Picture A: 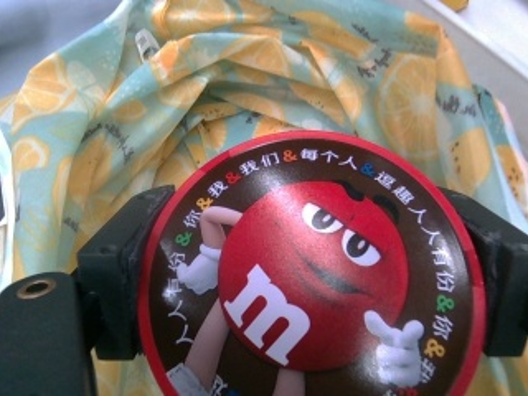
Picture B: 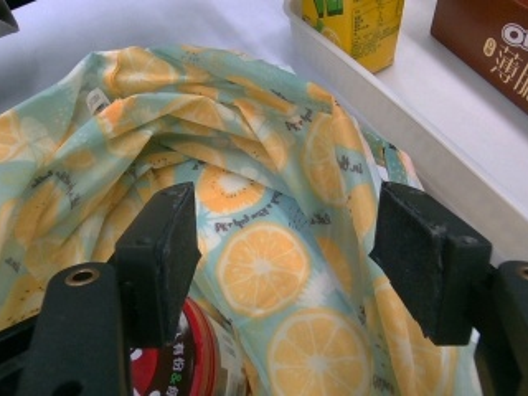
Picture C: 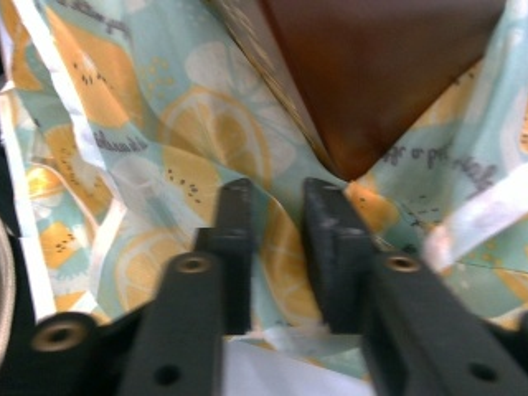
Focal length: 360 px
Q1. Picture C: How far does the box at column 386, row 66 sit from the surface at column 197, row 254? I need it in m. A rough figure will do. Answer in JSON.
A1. {"value_m": 0.07}

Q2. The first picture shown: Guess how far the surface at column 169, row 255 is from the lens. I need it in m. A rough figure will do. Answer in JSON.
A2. {"value_m": 0.07}

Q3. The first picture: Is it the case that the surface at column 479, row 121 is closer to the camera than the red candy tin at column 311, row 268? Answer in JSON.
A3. {"value": false}

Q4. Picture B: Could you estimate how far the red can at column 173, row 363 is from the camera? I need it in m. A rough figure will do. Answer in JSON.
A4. {"value_m": 0.11}

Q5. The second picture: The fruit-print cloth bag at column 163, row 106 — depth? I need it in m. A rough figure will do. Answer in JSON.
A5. {"value_m": 0.20}

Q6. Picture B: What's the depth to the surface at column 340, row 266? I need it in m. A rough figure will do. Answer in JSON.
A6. {"value_m": 0.18}

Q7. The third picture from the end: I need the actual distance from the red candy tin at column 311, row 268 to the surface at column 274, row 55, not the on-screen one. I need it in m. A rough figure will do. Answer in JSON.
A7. {"value_m": 0.14}

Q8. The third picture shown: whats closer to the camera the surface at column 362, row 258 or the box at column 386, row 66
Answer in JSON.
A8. {"value": "surface at column 362, row 258"}

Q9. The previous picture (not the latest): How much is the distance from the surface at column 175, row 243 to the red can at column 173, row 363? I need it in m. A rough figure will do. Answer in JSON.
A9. {"value_m": 0.05}

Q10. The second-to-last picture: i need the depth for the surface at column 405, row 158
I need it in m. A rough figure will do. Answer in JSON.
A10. {"value_m": 0.17}

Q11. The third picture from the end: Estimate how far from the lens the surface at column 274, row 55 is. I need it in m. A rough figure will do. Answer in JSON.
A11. {"value_m": 0.18}

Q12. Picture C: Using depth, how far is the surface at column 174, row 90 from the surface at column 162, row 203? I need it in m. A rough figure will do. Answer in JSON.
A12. {"value_m": 0.04}

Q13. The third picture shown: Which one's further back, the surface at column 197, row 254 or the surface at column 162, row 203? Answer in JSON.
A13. {"value": "surface at column 162, row 203"}

